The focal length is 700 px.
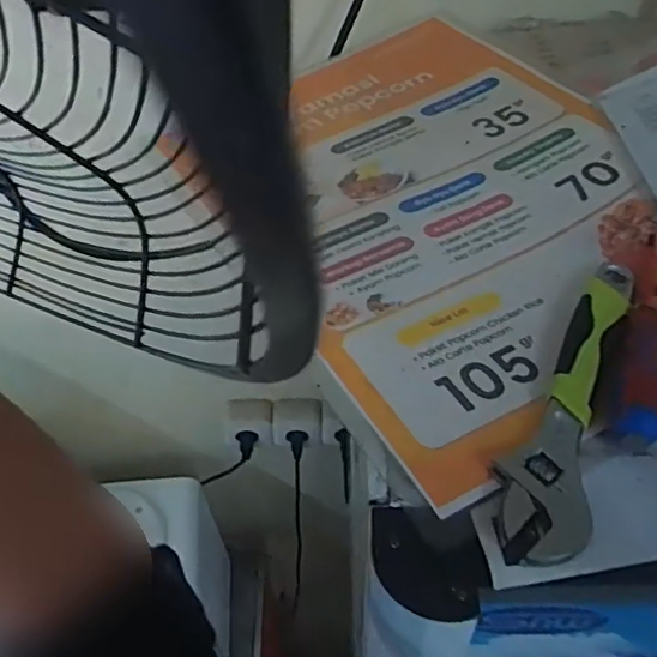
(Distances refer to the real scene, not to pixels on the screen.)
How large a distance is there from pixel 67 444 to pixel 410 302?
2.989 feet

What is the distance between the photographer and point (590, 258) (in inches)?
17.55

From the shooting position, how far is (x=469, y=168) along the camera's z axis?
1.710 ft

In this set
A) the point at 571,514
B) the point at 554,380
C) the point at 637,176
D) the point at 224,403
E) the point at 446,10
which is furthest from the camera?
the point at 224,403

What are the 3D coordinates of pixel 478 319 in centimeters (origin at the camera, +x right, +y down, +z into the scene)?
(9.0, -0.5, 41.9)

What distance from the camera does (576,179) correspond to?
1.643 feet

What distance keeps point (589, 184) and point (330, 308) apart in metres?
0.217

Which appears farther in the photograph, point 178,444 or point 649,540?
point 178,444

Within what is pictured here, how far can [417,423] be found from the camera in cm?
36.9

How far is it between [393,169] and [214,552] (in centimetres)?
96.9

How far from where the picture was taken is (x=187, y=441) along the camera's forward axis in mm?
1174

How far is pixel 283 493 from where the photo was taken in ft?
4.351

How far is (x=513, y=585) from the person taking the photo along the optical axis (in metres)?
0.314

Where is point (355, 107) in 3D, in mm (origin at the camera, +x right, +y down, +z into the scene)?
(23, -186, 587)

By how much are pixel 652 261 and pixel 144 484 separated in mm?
892

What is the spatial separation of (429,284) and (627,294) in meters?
0.118

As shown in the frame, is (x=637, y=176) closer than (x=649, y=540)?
No

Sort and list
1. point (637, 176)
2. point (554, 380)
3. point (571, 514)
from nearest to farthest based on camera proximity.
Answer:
1. point (571, 514)
2. point (554, 380)
3. point (637, 176)

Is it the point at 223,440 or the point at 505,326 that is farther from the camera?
the point at 223,440

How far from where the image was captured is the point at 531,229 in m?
0.471

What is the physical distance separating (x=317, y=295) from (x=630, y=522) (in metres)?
0.215

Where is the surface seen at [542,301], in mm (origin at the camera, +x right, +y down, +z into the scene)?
(131, -17, 429)

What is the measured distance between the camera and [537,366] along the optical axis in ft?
1.289
